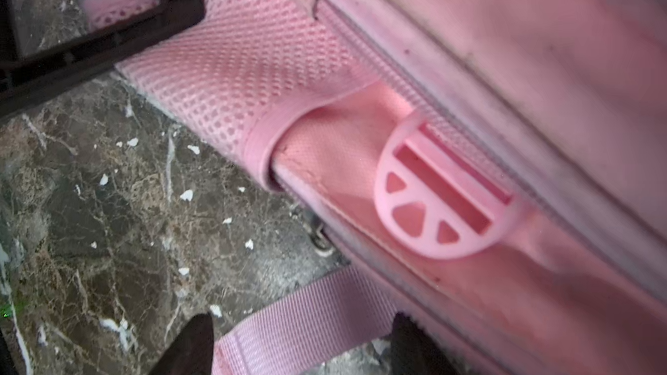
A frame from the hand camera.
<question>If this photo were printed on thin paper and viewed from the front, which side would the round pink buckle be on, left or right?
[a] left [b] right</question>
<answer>[b] right</answer>
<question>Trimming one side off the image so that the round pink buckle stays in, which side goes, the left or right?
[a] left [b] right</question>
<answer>[a] left</answer>
